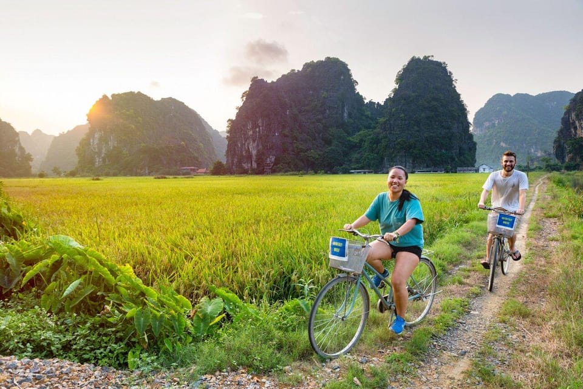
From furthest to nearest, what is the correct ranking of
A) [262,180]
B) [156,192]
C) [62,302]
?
[262,180]
[156,192]
[62,302]

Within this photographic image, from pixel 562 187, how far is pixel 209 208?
19464 millimetres

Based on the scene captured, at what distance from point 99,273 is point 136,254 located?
62.0 inches

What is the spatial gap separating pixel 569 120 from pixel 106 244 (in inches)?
3026

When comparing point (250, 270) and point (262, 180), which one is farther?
point (262, 180)

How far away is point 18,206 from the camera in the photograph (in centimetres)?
509

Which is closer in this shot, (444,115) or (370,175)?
(370,175)

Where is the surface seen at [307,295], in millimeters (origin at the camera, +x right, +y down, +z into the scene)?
(164, 1033, 3133)

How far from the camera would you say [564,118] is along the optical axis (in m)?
59.2

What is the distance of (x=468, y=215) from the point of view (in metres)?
8.06

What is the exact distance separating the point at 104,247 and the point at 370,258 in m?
3.29

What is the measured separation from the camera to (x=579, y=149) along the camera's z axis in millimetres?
47219

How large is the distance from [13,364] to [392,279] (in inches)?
96.7

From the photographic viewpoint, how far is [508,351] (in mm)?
2385

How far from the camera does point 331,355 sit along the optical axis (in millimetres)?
2254

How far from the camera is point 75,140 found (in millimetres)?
20531

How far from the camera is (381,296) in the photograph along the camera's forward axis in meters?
2.59

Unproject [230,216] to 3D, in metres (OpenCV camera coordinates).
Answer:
(-1.29, 0.46, 6.48)

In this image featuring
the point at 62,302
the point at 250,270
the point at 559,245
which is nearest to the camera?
the point at 62,302

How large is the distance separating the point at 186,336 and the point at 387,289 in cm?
189

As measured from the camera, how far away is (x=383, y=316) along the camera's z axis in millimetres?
2854

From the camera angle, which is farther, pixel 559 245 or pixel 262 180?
pixel 262 180

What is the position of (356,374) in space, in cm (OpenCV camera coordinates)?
(43, 120, 204)
